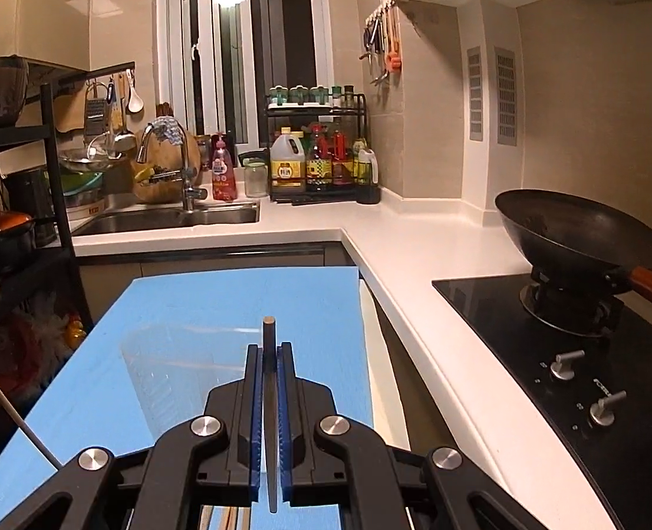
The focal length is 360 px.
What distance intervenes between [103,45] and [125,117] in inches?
14.89

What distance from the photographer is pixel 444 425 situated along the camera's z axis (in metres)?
0.402

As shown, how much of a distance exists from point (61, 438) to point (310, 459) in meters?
0.463

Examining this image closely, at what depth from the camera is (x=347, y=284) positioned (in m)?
0.753

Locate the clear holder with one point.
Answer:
(180, 372)

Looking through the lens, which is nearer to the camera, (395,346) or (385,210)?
(395,346)

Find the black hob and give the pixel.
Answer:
(563, 354)

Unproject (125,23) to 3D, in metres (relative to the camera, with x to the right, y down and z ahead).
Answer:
(-0.828, -1.082, 1.144)

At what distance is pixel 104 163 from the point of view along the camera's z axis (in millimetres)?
1191

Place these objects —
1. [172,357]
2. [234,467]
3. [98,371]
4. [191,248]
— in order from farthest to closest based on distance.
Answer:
[191,248]
[98,371]
[172,357]
[234,467]

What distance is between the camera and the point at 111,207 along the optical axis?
139.3 centimetres

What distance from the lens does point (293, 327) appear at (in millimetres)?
618

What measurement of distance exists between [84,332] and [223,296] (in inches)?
25.05

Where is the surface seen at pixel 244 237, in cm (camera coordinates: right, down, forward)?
(-22.3, -7.6, 98.2)

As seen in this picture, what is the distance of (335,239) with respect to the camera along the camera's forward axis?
40.32 inches

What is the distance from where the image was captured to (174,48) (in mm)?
1324

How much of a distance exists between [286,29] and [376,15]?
19.57 inches

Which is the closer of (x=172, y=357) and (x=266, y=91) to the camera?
(x=172, y=357)

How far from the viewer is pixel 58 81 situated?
1147 millimetres
